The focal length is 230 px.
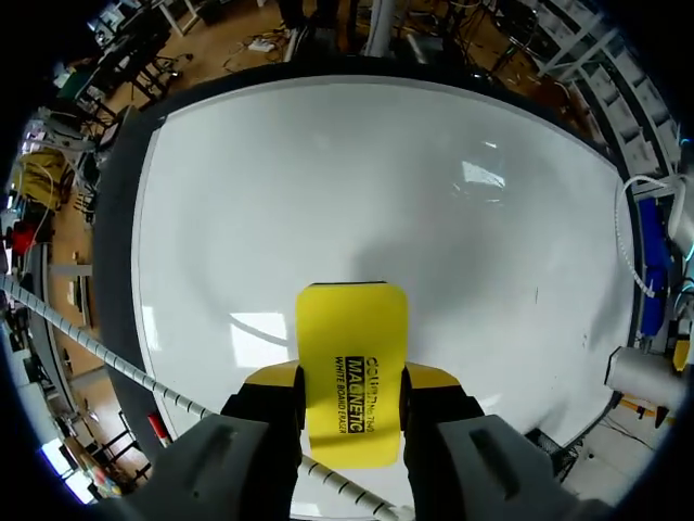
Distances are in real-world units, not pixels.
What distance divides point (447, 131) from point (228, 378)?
1.047 feet

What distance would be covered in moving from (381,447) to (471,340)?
0.444 feet

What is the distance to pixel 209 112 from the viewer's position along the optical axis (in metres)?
0.18

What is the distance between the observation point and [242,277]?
17.8cm

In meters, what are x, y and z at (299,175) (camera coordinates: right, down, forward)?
(-0.045, -0.077, 0.181)

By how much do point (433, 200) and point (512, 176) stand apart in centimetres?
10.7

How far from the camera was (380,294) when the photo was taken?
0.09 meters

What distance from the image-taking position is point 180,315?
0.573ft

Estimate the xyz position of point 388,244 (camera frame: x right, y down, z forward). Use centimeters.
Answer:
(2.9, -1.7, 18.1)

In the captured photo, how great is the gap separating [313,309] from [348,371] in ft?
0.10

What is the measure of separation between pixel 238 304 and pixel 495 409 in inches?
11.28

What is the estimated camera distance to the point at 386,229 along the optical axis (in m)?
0.18

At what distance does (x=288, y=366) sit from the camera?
92mm

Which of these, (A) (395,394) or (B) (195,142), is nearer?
(A) (395,394)

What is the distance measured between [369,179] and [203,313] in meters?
0.19

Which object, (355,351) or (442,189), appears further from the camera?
(442,189)

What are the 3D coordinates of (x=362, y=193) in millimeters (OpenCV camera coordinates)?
(8, -59, 181)

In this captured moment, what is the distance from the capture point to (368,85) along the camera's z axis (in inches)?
7.22

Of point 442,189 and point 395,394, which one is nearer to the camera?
point 395,394

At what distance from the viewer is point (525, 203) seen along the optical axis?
0.18 metres

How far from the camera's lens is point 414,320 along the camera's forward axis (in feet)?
0.59
